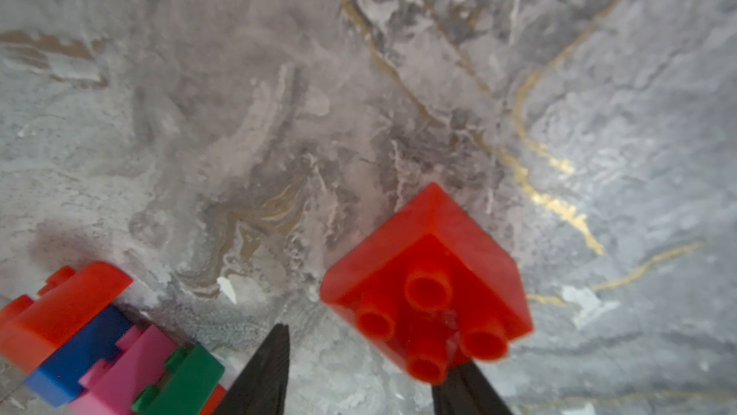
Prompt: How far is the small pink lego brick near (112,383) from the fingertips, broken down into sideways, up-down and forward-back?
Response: Relative to the jaws and in their own frame, the small pink lego brick near (112,383) is 108 millimeters to the left, 43 millimeters down and 11 millimeters forward.

